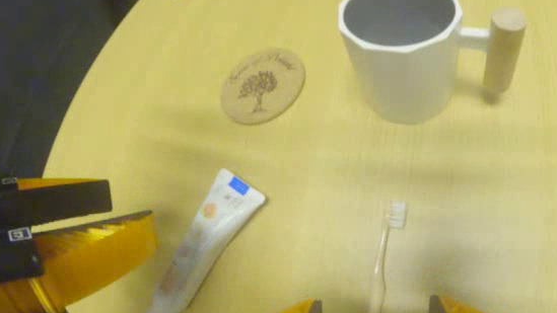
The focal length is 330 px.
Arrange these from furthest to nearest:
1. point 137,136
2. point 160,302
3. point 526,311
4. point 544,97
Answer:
1. point 137,136
2. point 160,302
3. point 544,97
4. point 526,311

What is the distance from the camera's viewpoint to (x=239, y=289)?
0.820 ft

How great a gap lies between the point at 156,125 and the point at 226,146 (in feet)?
0.391

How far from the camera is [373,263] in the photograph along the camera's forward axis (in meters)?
0.213

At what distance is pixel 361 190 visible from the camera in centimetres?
23.9

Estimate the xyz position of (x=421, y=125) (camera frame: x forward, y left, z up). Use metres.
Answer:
(0.238, -0.113, 0.029)

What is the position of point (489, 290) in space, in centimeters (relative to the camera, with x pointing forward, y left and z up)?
(16.9, -13.5, -10.7)

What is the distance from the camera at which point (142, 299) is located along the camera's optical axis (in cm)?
28.9

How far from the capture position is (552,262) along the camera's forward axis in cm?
15.3

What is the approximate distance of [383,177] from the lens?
0.235 m

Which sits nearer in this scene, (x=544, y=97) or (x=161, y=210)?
(x=544, y=97)

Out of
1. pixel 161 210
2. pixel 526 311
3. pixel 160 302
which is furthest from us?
pixel 161 210

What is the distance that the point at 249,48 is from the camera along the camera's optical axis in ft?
1.163

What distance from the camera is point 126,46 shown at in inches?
19.82

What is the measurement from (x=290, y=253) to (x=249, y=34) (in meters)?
0.280

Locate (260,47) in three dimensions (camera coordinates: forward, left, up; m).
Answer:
(0.348, 0.026, 0.137)

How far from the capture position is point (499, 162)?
0.651ft

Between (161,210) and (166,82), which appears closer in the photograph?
(161,210)

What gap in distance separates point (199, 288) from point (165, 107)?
0.232 metres

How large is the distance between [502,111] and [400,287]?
0.177 m

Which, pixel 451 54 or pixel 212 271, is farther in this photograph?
pixel 212 271

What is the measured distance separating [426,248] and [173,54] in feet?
1.330

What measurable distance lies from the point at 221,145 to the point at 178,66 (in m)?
0.167
